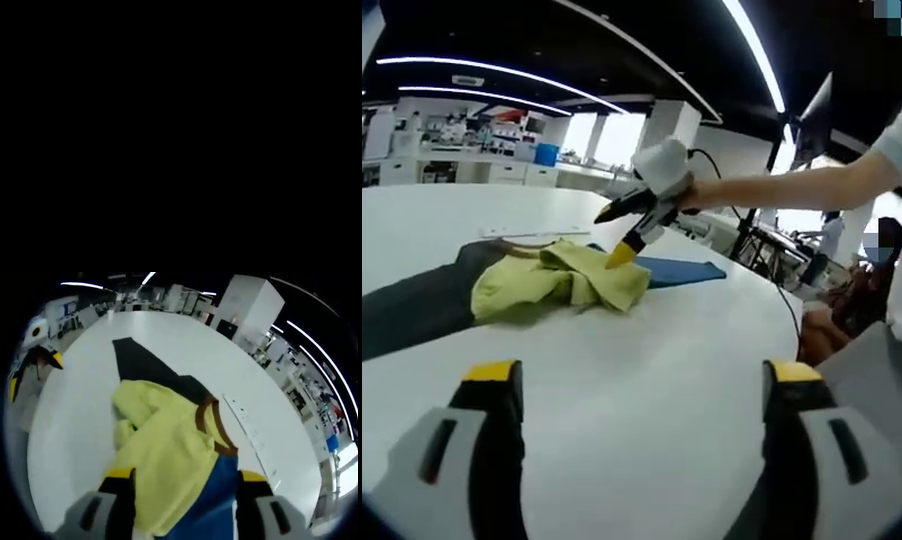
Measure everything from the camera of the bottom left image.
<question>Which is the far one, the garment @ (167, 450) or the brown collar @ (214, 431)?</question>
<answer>the brown collar</answer>
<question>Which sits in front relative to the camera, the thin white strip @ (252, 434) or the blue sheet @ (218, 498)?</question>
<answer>the blue sheet</answer>
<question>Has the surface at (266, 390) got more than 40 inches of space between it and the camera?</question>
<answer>no</answer>
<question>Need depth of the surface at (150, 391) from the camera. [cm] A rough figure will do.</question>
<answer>24 centimetres</answer>
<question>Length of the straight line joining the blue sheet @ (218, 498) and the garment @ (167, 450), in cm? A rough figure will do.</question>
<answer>12 centimetres</answer>
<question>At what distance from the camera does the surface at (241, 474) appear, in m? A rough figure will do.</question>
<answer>0.09 metres</answer>
